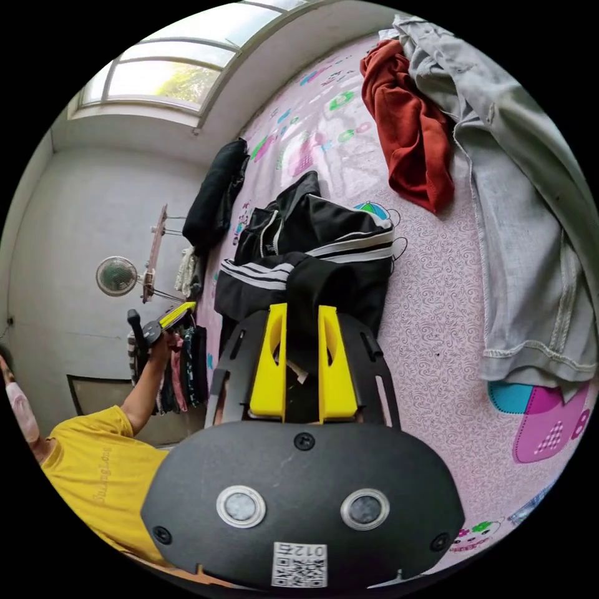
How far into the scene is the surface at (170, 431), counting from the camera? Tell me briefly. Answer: Seen from the camera, the surface at (170, 431) lies at a depth of 1.269 m.
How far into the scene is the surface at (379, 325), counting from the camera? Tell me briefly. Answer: Seen from the camera, the surface at (379, 325) lies at a depth of 0.184 m.
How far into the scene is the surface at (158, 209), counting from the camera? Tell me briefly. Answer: Seen from the camera, the surface at (158, 209) lies at a depth of 1.206 m.
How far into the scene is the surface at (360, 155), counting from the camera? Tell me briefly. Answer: Seen from the camera, the surface at (360, 155) lies at a depth of 0.221 m.
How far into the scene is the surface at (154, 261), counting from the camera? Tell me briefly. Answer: Seen from the camera, the surface at (154, 261) lies at a depth of 0.874 m.
